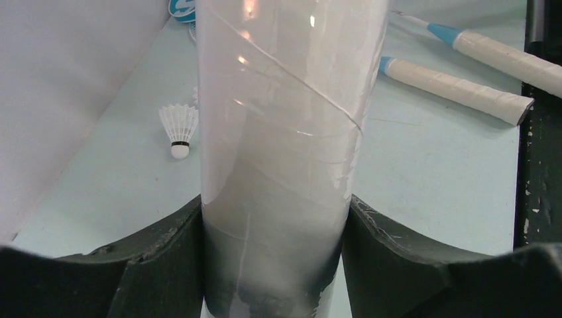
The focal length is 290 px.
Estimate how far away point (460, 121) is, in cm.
32.3
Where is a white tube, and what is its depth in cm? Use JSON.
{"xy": [289, 52], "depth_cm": 6.7}
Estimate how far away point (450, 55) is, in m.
0.37
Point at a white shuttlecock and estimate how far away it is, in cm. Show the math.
Location: (178, 116)
Endpoints: (176, 104), (189, 146)
Size in pixels = sqrt((189 - 176)**2 + (146 - 104)**2) = 44 px
Physical size ~ 6.6 cm
Distance from the camera = focal length * physical size / size in pixels = 290 * 6.6 / 44 = 43.5 cm
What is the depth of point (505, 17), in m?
0.37
